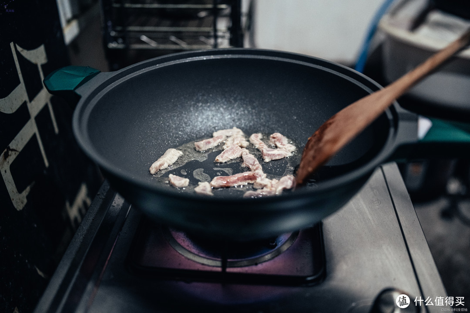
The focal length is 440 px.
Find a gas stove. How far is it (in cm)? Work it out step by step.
Position in the image: (250, 270)
Opposite edges: (55, 273), (430, 253)
Size in pixels = √((430 - 55)² + (273 - 253)²) = 376 px
Real size ≈ 35.0 cm
Depth = focal length · real size / size in pixels = 440 · 35.0 / 376 = 41.0 cm
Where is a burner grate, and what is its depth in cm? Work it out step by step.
Position in the image: (227, 257)
Opposite edges: (129, 254), (323, 261)
Size in pixels = √((323 - 129)² + (261 - 254)²) = 194 px
Real size ≈ 18.3 cm
Depth = focal length · real size / size in pixels = 440 · 18.3 / 194 = 41.5 cm
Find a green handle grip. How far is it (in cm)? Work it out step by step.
Position in the image: (69, 81)
Opposite edges: (47, 89), (99, 70)
Size in pixels = √((99 - 47)² + (89 - 70)²) = 55 px
Real size ≈ 5.2 cm
Depth = focal length · real size / size in pixels = 440 · 5.2 / 55 = 41.6 cm
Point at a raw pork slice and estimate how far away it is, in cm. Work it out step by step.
Position in the image: (273, 187)
Opposite edges: (244, 197), (294, 180)
Size in pixels = √((294 - 244)² + (197 - 180)²) = 53 px
Real size ≈ 5.6 cm
Depth = focal length · real size / size in pixels = 440 · 5.6 / 53 = 46.5 cm
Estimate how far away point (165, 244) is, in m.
0.43
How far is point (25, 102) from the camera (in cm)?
50.3
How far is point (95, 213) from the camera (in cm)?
46.2
